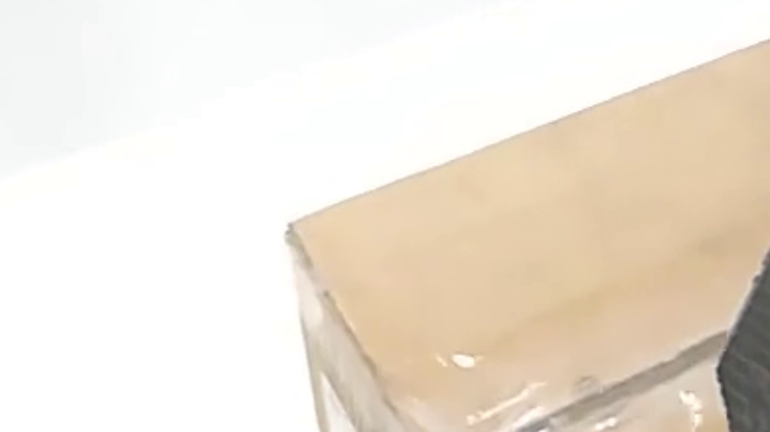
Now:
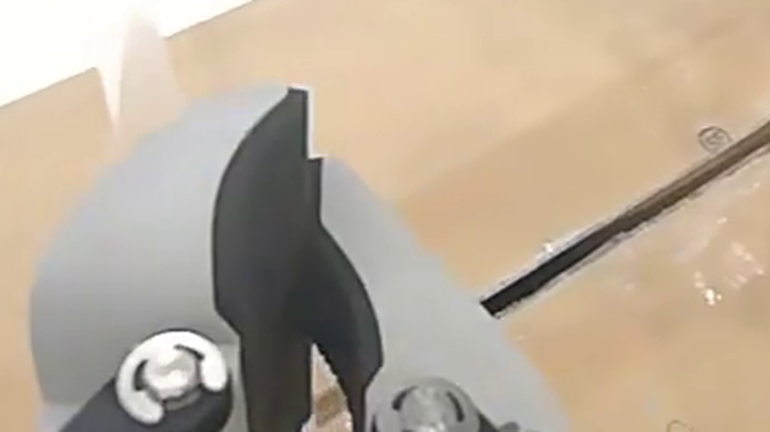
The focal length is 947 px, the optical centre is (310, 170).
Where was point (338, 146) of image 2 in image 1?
[658, 203]
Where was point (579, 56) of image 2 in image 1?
out of view
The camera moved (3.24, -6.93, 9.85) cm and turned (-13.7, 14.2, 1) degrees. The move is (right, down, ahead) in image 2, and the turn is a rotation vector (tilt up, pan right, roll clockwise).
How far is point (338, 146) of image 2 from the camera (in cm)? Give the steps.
In image 1: (658, 203)
Lens distortion: small
Corrected for the turn = (658, 203) rotated by (13.7, -14.2, -1) degrees = (411, -27)
Disparity in y = -27 - 146 = -173 px
Pixels from centre = -27 - 170 = -197 px
Depth = (focal length · move down - pixels from centre · move ahead) / disparity = (947 · (-6.93) - (-197) · 9.85) / (-173) = (-6562.71 - (-1940.45)) / (-173) = -4622.26 / (-173) = 26.7 cm
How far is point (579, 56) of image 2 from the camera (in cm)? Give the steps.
In image 1: out of view, so can't triangulate
Estimated depth ≈ 29.7 cm
